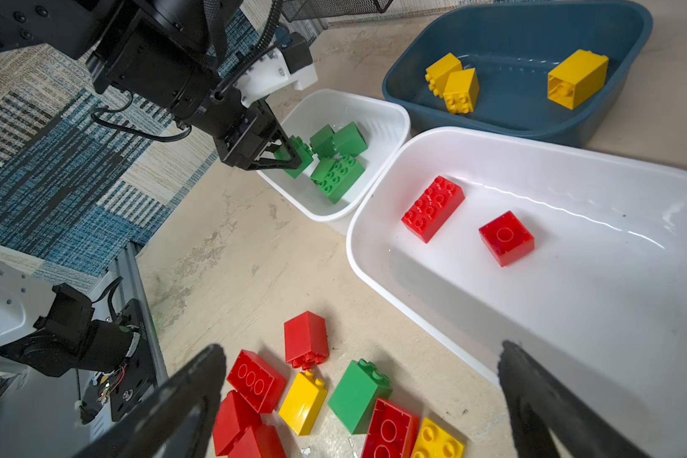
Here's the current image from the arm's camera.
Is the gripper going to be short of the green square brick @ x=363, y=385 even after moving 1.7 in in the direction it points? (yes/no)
yes
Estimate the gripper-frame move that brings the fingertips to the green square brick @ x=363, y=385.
0.1 in right, 5.7 in down and 3.3 in forward
